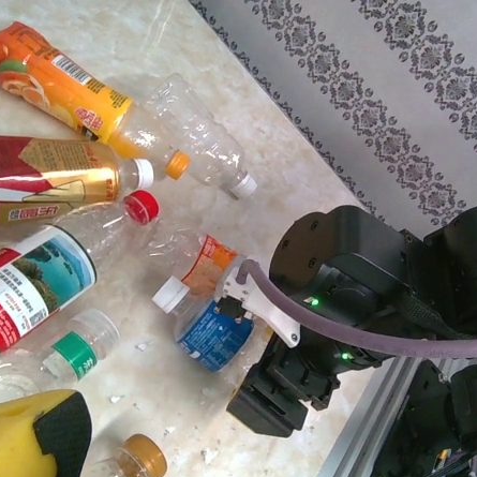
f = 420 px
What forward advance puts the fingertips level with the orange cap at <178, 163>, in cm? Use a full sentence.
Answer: Moving straight along its axis, the tool tip reaches the level of the orange cap at <178, 163> after 39.0 cm.
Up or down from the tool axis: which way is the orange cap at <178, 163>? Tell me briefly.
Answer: Shift down.
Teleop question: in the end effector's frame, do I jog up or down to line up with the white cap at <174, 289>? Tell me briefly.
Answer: Move down.
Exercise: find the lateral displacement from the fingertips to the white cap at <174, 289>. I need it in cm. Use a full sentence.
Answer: The arm's lateral step to align the jaws with the white cap at <174, 289> is 11.6 cm to the left.
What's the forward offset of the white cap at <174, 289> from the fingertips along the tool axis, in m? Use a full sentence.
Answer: The approach-axis offset between the TCP and the white cap at <174, 289> is 0.274 m.
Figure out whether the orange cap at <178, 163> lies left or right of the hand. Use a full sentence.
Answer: Relative to the gripper, the orange cap at <178, 163> is on the left.
